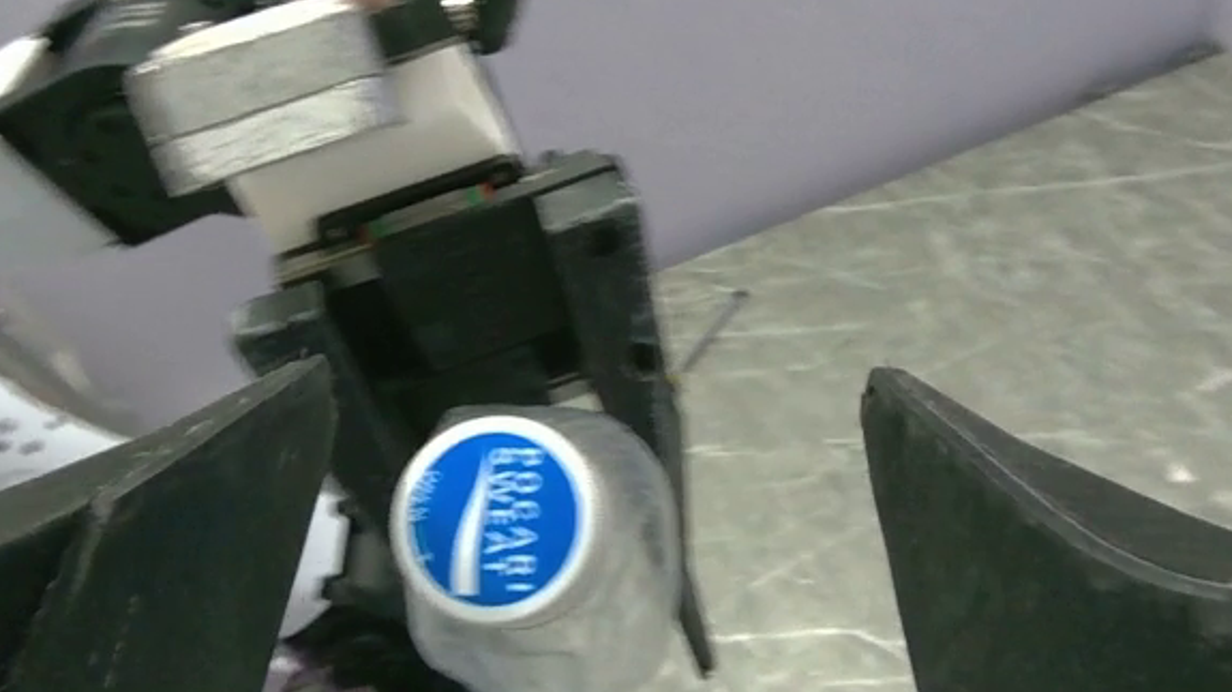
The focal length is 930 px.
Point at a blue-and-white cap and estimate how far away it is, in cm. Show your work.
Location: (496, 498)
Opposite edges: (477, 621), (511, 416)
Size in pixels = √((511 − 477)² + (621 − 416)²) = 208 px
Real size ≈ 2.8 cm
Depth = focal length × real size ÷ size in pixels = 930 × 2.8 ÷ 208 = 12.5 cm
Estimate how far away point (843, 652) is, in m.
0.54
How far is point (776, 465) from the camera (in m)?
0.63
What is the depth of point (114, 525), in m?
0.09
